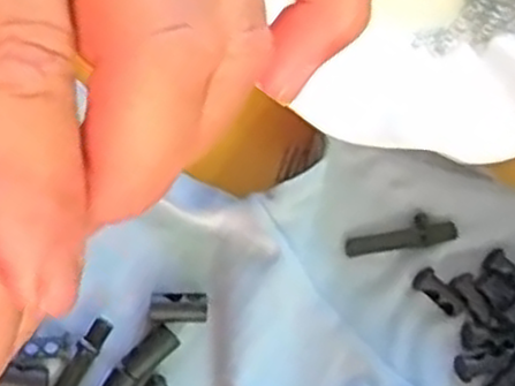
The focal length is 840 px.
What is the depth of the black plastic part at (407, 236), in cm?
27.2
